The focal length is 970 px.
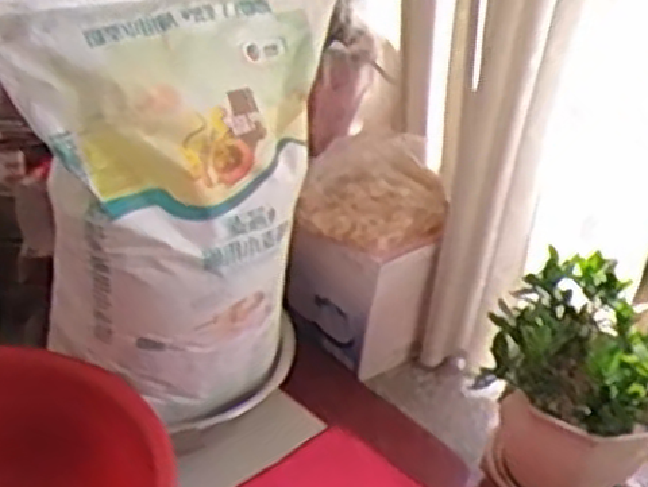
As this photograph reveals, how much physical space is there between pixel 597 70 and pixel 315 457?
2.093ft

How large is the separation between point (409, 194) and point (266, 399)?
346mm

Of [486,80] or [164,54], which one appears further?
[486,80]

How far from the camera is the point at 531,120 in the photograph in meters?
1.256

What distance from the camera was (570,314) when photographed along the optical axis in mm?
1272

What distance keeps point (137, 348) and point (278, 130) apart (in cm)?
31.1

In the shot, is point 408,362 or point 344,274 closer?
point 344,274

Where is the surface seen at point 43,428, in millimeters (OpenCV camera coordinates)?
(-337, 223, 1151)

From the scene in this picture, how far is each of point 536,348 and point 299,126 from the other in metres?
0.401

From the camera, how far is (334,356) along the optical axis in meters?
1.407

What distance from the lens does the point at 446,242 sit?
4.522ft

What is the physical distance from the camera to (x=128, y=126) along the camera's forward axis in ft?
3.487

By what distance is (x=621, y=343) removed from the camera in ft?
3.834

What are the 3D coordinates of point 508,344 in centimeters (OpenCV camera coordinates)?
(22.7, 12.5, 120.0)

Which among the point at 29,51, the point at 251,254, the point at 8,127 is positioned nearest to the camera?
the point at 29,51

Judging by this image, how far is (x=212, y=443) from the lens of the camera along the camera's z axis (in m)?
1.264

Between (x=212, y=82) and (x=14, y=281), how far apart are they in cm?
46.4

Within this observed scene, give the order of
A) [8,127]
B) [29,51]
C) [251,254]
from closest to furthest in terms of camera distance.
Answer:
[29,51], [251,254], [8,127]

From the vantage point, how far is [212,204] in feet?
3.590

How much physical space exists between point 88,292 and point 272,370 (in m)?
0.256

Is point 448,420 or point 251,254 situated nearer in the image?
point 251,254

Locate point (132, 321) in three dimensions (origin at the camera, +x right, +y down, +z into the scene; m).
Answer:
(-0.224, 0.092, 1.127)

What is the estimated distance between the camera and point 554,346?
1.205 m
